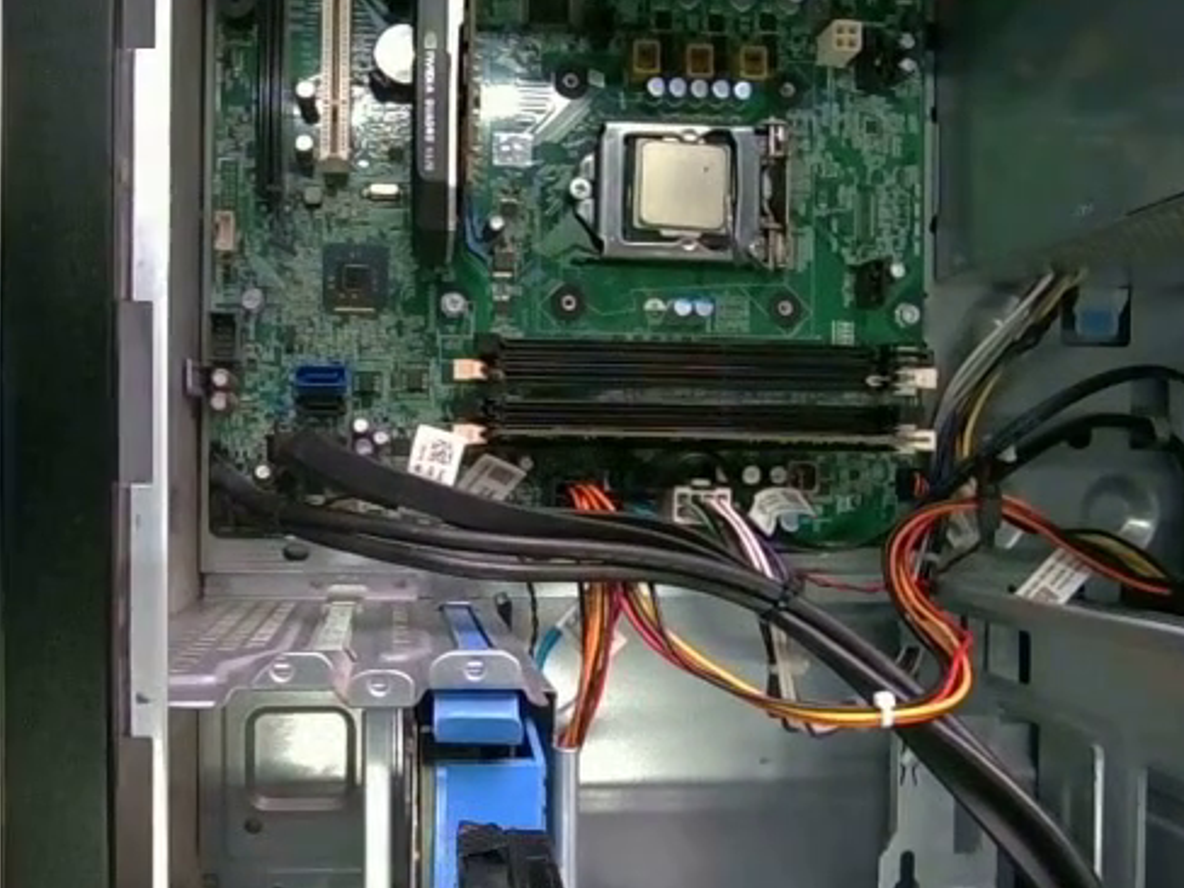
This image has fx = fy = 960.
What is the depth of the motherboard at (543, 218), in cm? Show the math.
Actual size ≈ 24.3 cm
Opposite edges: (209, 218), (925, 218)
Size in pixels = 925 − 209 = 716 px
Depth = focal length × actual size / size in pixels = 960 × 24.3 / 716 = 32.6 cm
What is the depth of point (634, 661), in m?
0.34
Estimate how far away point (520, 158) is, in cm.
32.0
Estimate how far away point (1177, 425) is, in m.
0.34
